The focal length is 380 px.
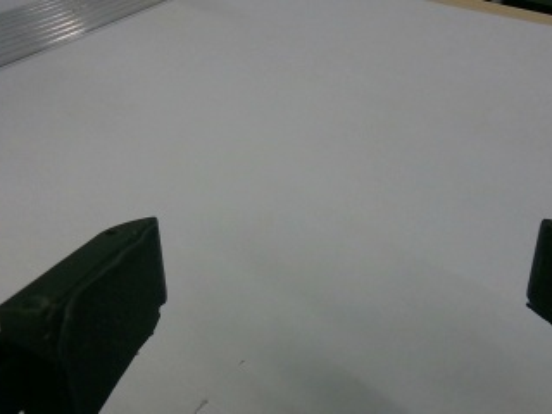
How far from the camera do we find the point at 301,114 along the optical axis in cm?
23.6

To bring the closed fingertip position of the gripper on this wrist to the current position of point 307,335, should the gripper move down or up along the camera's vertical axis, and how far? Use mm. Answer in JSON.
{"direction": "down", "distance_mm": 43}

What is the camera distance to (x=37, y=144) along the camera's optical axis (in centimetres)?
23.0

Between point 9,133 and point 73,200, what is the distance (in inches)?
3.17

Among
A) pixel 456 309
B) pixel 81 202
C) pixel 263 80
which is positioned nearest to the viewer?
pixel 456 309

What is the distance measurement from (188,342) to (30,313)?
9.7cm

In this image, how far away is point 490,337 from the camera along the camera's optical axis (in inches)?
5.34

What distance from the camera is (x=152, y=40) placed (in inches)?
12.34

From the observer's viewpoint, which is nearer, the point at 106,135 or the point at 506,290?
the point at 506,290

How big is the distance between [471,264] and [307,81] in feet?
0.543

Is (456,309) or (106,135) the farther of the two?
(106,135)

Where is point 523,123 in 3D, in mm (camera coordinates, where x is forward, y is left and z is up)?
(217, -153, 52)

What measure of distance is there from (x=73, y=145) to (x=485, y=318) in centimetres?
23.1

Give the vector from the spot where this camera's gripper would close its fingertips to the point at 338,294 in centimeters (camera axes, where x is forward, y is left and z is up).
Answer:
(4.2, -0.7, -3.0)

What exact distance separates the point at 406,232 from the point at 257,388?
0.307 feet

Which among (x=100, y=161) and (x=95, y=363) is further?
(x=100, y=161)

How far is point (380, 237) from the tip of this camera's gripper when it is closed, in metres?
0.066

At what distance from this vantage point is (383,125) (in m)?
0.224

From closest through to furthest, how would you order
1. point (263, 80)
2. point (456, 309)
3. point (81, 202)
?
point (456, 309) < point (81, 202) < point (263, 80)

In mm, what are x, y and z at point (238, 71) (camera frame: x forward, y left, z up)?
(274, 26, 98)

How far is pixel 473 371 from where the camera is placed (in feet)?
0.422

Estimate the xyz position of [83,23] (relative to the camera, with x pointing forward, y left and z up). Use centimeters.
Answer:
(33.7, 16.4, 15.8)

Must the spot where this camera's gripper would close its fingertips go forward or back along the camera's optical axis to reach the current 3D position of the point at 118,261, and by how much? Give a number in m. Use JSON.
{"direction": "back", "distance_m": 0.044}

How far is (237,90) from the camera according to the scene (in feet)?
0.846

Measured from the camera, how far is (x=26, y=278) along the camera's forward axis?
16.9cm

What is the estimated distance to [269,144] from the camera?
0.219m

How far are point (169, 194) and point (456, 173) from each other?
15.1 cm
